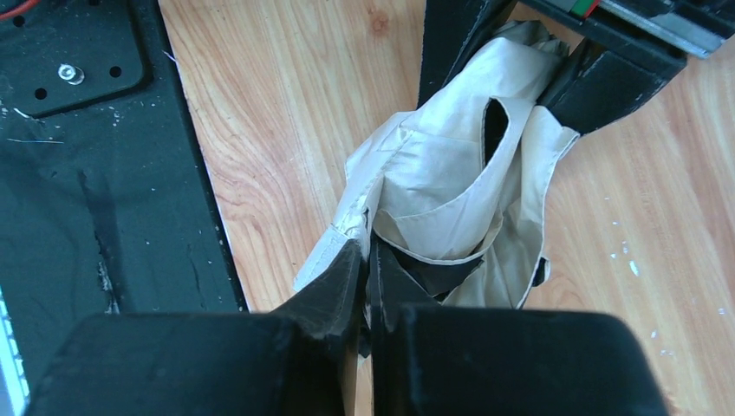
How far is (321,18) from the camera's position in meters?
0.209

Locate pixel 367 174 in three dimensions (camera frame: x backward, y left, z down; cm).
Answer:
(-14.1, -0.1, -1.2)

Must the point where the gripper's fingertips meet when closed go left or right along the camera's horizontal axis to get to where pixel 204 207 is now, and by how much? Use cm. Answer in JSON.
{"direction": "left", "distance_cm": 8.2}

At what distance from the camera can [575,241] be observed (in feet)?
0.677

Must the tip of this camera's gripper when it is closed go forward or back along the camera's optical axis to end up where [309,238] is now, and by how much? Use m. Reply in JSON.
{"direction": "forward", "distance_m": 0.056}

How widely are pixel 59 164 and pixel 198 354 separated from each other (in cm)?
22.7

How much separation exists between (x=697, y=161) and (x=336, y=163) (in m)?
0.204

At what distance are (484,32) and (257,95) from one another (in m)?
0.127

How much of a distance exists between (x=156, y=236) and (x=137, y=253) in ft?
0.044

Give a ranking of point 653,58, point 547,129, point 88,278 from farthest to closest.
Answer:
point 88,278
point 547,129
point 653,58

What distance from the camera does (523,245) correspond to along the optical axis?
0.454ft

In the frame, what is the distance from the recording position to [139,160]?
202 mm

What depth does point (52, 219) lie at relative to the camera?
0.197 meters

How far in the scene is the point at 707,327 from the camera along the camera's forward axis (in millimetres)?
206

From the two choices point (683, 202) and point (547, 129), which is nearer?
point (547, 129)

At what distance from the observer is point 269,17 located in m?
0.209

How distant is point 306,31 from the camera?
0.684ft

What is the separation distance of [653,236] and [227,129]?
0.246m

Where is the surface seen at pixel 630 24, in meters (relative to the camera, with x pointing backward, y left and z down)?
(-0.109, -0.079, -0.054)

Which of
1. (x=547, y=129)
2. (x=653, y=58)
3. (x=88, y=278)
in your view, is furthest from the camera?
(x=88, y=278)

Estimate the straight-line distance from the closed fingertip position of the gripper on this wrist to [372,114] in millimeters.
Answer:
91

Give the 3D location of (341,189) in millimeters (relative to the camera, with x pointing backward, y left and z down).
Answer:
(-206, 13, -9)

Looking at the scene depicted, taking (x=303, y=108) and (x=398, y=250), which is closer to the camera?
(x=398, y=250)

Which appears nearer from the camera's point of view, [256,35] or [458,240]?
[458,240]

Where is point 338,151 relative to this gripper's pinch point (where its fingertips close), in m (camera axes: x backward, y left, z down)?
(-0.057, 0.008, -0.048)

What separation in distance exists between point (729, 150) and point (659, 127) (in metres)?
0.042

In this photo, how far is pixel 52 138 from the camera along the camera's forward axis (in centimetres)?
19.9
